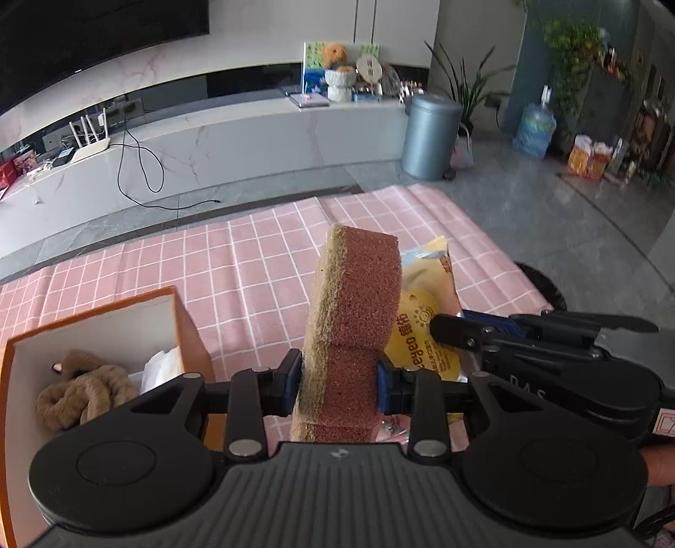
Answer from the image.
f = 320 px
- Depth-wise, which is further back, pixel (360, 53) or pixel (228, 44)?
- pixel (360, 53)
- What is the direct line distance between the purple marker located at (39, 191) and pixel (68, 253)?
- I don't see a purple marker.
- Given 2.8 cm, is pixel (155, 423) nearer the camera than that?
- nope
- Point to a tan plush toy, then give the depth in centimeters.
- (80, 390), 20 cm
